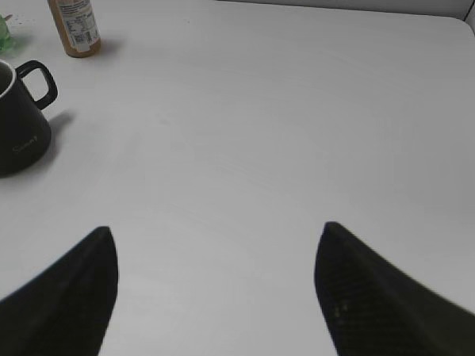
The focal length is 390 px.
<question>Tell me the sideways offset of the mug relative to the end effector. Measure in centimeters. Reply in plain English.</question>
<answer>The left/right displacement of the mug relative to the tool tip is 19.3 centimetres to the left.</answer>
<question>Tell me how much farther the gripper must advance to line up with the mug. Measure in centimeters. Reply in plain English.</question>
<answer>Only counting the approach direction, the mug is forward of the fingertip plane by 26.1 centimetres.</answer>
